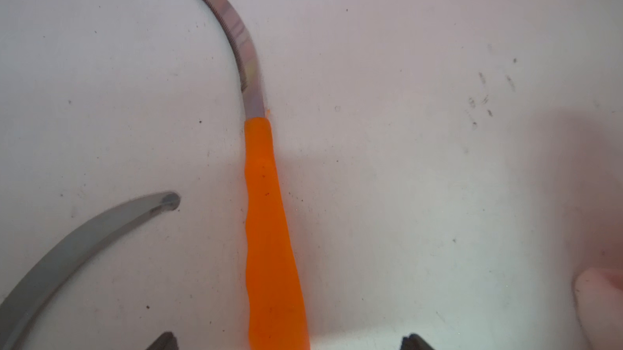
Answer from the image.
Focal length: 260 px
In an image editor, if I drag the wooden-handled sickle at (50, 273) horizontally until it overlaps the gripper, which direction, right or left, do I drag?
right
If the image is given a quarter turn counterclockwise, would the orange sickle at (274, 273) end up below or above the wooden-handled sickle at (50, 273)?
above
